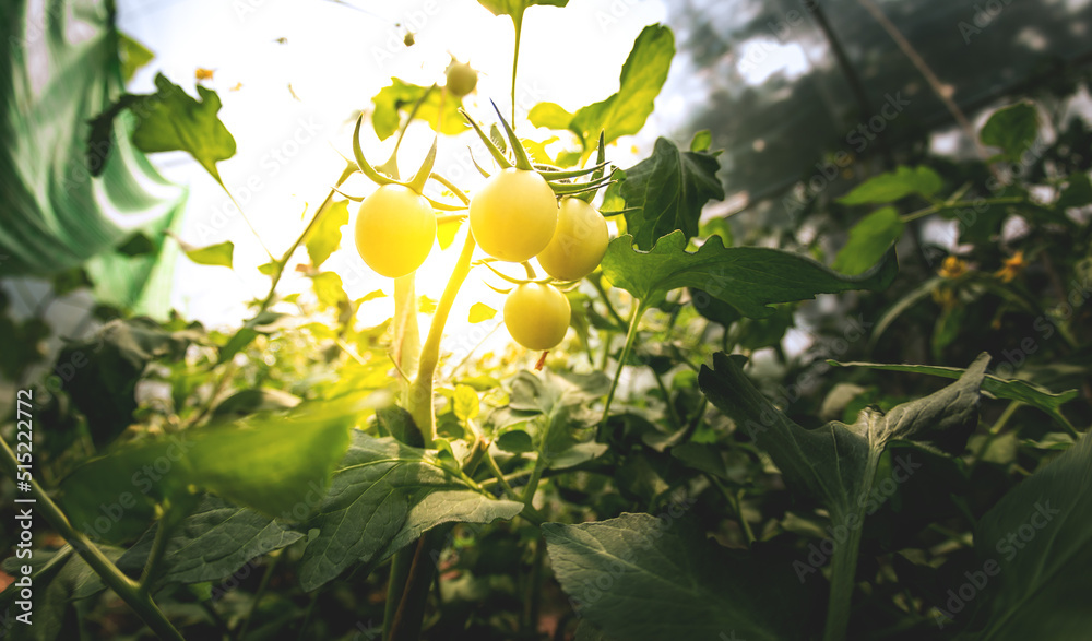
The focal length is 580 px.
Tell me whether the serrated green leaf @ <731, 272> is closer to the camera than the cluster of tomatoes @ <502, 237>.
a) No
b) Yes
a)
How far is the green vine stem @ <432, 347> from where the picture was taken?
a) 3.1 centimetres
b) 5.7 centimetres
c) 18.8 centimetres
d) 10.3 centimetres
c)
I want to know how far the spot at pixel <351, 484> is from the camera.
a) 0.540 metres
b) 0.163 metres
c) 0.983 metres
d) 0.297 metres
b)
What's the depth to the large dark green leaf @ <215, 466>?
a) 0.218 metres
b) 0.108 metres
b)
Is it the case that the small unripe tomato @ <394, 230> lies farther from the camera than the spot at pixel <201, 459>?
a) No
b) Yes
b)
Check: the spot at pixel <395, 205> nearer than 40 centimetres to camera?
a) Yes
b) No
a)
